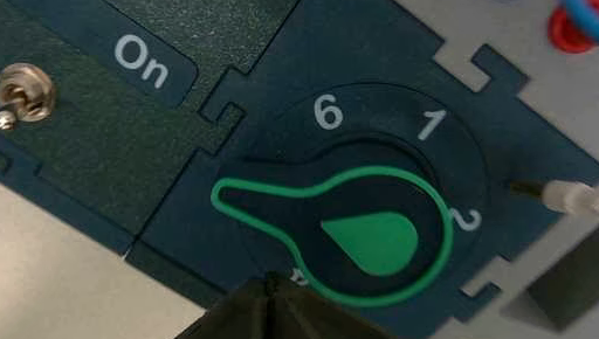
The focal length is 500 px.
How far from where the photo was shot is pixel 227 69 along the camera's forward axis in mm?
136

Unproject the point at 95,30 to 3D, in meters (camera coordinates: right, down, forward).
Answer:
(-0.055, -0.038, 0.131)

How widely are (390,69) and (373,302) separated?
0.06 metres

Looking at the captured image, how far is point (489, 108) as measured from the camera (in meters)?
0.14

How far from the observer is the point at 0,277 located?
0.26 metres

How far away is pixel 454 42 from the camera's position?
136 mm

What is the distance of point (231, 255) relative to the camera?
0.16 metres

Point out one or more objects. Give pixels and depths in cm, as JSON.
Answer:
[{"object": "knob", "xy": [352, 235], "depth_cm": 13.1}, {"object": "toggle switch", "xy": [25, 95], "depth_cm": 13.1}]

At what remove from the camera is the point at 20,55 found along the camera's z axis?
0.13 meters

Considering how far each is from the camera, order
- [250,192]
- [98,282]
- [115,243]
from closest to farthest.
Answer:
1. [250,192]
2. [115,243]
3. [98,282]

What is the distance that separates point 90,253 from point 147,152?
0.446ft

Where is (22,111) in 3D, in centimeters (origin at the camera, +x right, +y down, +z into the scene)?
(-7.8, -1.7, 13.3)

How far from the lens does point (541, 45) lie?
0.452 ft

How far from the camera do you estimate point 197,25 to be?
0.432 feet

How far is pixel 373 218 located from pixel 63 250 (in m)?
0.19

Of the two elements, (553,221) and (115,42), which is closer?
(115,42)

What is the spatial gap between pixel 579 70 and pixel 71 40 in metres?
0.14

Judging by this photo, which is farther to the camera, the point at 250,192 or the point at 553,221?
the point at 553,221
